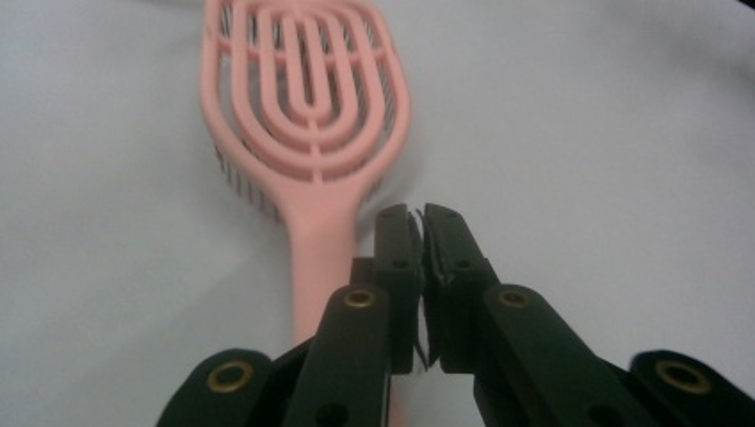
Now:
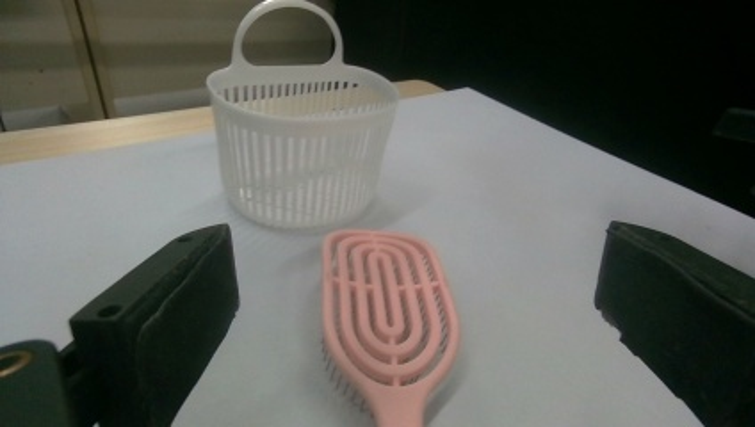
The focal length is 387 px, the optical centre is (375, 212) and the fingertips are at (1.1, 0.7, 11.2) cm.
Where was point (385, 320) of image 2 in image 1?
[303, 98]
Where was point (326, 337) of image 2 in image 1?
[208, 118]
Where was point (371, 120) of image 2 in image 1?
out of view
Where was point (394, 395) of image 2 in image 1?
[313, 194]
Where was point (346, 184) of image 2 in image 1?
out of view
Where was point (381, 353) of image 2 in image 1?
[296, 139]
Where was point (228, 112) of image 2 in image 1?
out of view
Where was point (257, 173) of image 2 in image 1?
out of view
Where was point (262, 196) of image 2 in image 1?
out of view
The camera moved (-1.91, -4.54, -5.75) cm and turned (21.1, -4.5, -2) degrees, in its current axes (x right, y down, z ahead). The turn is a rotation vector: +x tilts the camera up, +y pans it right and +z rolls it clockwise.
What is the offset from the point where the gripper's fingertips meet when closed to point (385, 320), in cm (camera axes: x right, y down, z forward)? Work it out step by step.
Match in image 1: (303, 98)
Lens distortion: small
Corrected for the turn = (303, 98) rotated by (-21.1, 4.5, 2) degrees = (338, 242)
Shift in y = 242 − 320 = -78 px
Pixels from centre = 242 − 212 = 30 px
Depth = (focal length × move down − pixels from centre × move ahead) / shift = (387 × (-4.54) − 30 × (-5.75)) / (-78) = (-1756.98 − (-172.5)) / (-78) = -1584.48 / (-78) = 20.3 cm
Right of the camera = (x − centre x) × depth / focal length = (385 − 375) × 20.3 / 387 = 0.5 cm
Down from the camera = (y − centre y) × depth / focal length = (320 − 212) × 20.3 / 387 = 5.7 cm
Offset = (right, down, depth) − fingertips = (0.5, 5.7, 20.3) − (1.1, 0.7, 11.2) = (-0.6, 5.0, 9.1) cm
Between the fingers? no
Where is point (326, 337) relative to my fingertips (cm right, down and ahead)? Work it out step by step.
Match in image 1: (208, 118)
Lens distortion: small
Corrected for the turn = (208, 118) rotated by (-21.1, 4.5, 2) degrees = (247, 258)
Shift in x = 247 − 326 = -79 px
Pixels from centre = 247 − 375 = -128 px
Depth = (focal length × move right − pixels from centre × move ahead) / shift = (387 × (-1.91) − (-128) × (-5.75)) / (-79) = (-739.17 − 736) / (-79) = -1475.17 / (-79) = 18.7 cm
Right of the camera = (x − centre x) × depth / focal length = (326 − 375) × 18.7 / 387 = -2.4 cm
Down from the camera = (y − centre y) × depth / focal length = (337 − 212) × 18.7 / 387 = 6.0 cm
Offset = (right, down, depth) − fingertips = (-2.4, 6.0, 18.7) − (1.1, 0.7, 11.2) = (-3.5, 5.3, 7.5) cm
Between the fingers? no
